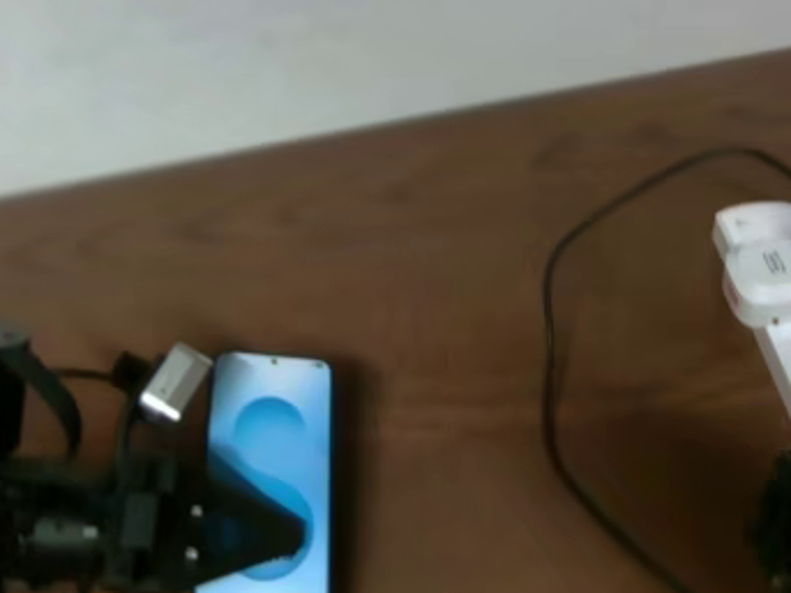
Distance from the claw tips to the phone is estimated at 34.7 centimeters.
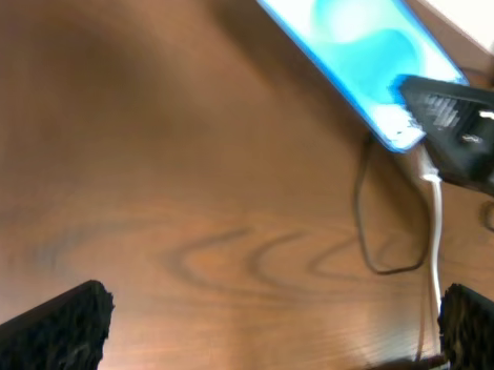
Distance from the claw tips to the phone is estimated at 20.6 centimeters.
